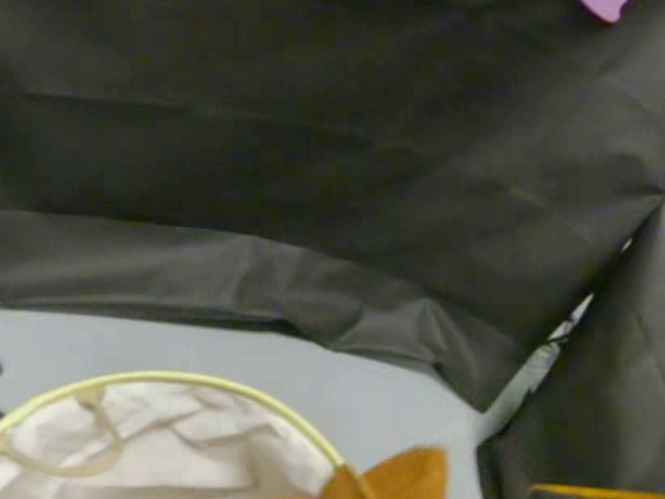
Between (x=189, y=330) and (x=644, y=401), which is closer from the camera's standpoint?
(x=644, y=401)

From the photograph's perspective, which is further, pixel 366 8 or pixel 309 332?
pixel 309 332

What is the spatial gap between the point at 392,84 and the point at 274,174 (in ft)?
0.813

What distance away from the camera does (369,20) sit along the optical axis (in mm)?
660

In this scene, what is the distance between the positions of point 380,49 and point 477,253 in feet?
1.473

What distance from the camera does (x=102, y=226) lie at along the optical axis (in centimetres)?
83.5

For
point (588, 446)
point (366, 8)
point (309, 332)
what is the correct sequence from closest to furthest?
point (366, 8) → point (588, 446) → point (309, 332)

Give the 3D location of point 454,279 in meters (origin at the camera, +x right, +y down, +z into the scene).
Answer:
(0.236, 0.055, 0.977)

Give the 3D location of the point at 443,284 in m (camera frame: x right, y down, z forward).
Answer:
(0.216, 0.067, 0.985)

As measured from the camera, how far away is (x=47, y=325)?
848 millimetres

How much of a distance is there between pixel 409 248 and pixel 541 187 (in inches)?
10.86

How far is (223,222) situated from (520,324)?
0.655m

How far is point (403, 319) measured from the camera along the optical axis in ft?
3.482

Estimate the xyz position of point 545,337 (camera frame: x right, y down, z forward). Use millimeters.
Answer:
(481, 188, 1073)

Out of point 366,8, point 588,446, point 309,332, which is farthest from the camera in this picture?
point 309,332

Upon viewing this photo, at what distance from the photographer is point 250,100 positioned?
2.360ft

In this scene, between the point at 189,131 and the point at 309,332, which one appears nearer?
the point at 189,131

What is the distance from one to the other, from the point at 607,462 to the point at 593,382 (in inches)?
7.01

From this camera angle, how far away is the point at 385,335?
1074 mm

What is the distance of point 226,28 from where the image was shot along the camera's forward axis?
24.93 inches

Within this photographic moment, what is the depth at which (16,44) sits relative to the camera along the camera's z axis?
1.858ft

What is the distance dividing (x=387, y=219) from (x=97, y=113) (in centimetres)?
50.1

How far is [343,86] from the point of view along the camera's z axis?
0.725m
